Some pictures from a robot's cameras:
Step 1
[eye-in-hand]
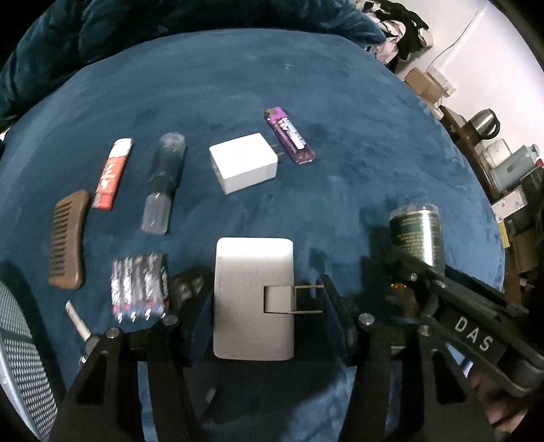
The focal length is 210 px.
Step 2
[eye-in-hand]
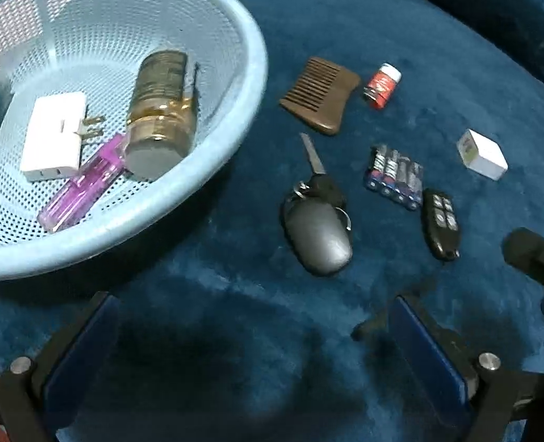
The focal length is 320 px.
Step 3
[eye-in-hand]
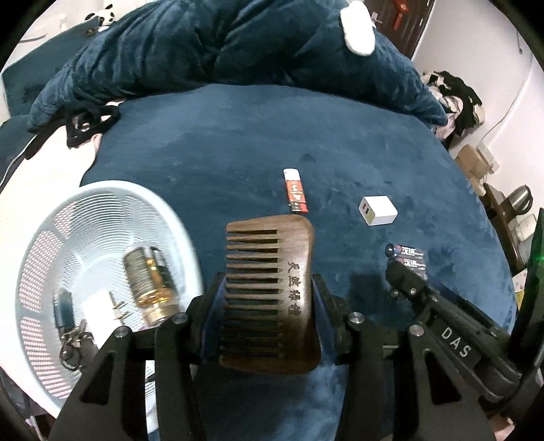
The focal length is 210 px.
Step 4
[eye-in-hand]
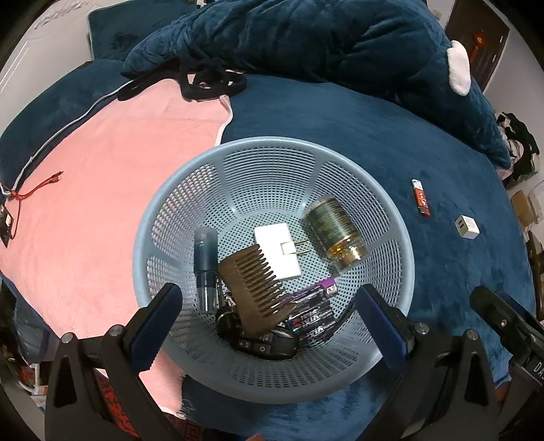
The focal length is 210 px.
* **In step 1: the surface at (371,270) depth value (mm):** 159
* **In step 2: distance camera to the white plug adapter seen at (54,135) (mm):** 167
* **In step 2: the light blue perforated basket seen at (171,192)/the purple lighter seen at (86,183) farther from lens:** purple lighter
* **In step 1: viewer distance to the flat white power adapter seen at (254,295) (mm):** 100
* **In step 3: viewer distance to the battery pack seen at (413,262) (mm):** 160
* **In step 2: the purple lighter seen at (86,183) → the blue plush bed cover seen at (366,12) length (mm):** 426
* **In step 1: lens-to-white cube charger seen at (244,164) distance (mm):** 153
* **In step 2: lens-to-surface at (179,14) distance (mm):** 203
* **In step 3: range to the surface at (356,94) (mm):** 533
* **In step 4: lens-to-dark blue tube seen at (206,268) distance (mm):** 200
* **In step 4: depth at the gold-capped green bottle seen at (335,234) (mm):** 209
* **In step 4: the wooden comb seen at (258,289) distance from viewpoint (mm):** 191
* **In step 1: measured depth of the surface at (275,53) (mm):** 293
